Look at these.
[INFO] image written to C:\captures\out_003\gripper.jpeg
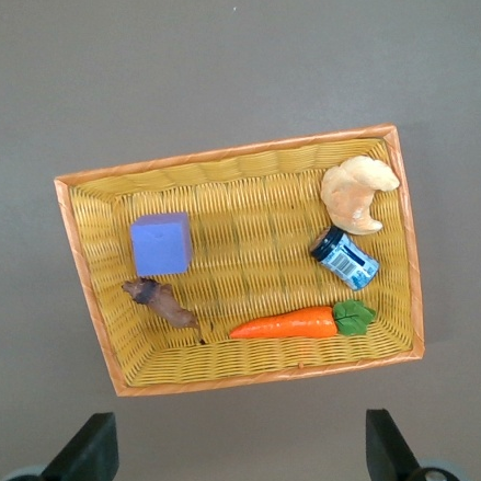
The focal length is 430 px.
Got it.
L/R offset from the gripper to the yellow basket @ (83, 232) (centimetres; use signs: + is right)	-20.7
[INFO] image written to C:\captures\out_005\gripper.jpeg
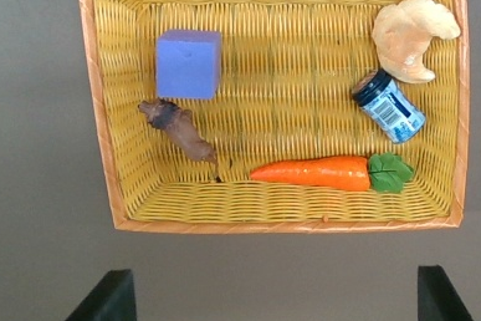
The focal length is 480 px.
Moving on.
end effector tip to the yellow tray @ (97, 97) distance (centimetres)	40.3
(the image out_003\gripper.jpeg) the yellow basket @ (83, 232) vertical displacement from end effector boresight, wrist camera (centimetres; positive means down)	-5.5
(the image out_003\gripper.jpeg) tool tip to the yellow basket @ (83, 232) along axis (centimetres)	34.5
